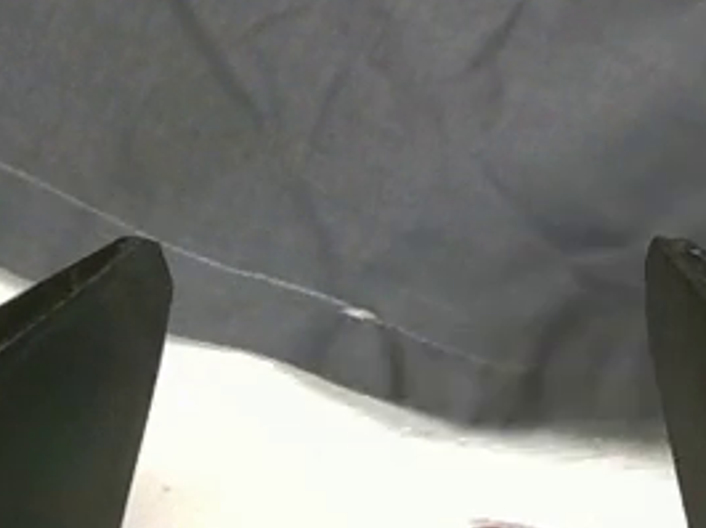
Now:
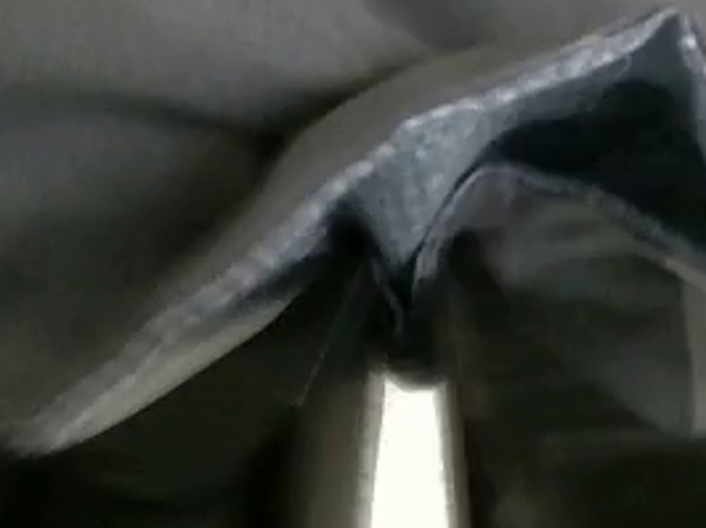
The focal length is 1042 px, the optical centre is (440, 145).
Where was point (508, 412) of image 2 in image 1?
on the gripper
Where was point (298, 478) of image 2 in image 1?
on the gripper
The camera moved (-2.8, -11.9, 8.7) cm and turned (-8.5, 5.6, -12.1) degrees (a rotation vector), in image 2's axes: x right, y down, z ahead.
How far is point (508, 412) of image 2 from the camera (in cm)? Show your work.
In image 1: it moves with the camera, so can't triangulate
Estimated depth ≈ 8.3 cm
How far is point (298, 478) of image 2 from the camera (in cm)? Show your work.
In image 1: it moves with the camera, so can't triangulate
Estimated depth ≈ 7.5 cm
